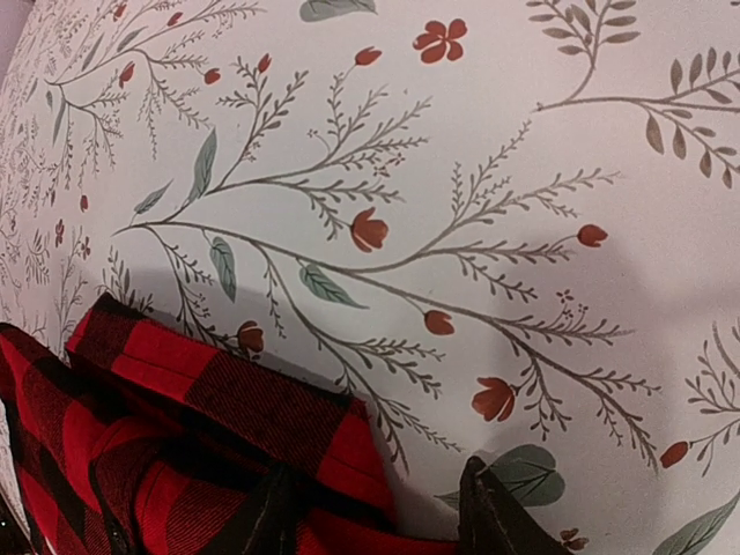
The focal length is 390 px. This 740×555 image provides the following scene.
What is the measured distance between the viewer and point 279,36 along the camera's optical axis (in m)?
0.123

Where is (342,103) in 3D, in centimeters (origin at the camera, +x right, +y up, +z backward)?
(-0.9, 5.2, -11.2)

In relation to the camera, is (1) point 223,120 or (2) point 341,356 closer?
(2) point 341,356

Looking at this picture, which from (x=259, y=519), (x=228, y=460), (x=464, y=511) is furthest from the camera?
(x=228, y=460)

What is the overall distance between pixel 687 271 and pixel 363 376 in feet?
0.295

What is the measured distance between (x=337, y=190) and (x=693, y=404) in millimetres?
113

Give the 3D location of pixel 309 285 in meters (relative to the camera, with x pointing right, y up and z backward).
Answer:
(-0.018, -0.003, -0.114)

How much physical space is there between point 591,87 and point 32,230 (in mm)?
333

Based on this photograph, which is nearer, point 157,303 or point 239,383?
point 239,383

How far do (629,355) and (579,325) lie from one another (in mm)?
15

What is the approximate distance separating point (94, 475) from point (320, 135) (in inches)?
5.29

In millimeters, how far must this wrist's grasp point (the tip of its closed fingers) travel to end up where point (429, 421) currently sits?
20

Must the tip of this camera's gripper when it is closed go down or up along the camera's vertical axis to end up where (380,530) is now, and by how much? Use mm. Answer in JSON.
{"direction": "down", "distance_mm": 20}

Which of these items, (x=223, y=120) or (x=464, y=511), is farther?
(x=223, y=120)

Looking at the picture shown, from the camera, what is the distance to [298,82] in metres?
0.119

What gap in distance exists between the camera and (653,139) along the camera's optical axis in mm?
77

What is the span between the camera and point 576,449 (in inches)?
3.30

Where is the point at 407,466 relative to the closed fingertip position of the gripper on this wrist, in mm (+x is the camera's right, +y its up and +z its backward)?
(9, -1, -8)

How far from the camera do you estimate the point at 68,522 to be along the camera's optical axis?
0.116m

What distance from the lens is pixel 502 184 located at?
0.093 metres

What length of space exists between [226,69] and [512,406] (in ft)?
0.499

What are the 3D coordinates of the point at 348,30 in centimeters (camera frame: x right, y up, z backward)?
(-0.8, 8.0, -11.2)

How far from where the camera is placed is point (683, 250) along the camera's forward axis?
0.075 m

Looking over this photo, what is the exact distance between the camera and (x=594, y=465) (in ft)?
0.267

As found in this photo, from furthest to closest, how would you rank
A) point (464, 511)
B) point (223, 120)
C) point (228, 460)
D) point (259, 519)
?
1. point (223, 120)
2. point (228, 460)
3. point (464, 511)
4. point (259, 519)

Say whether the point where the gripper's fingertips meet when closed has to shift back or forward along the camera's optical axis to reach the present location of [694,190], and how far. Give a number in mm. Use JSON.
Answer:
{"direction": "back", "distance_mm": 20}

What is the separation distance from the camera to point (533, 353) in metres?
0.089
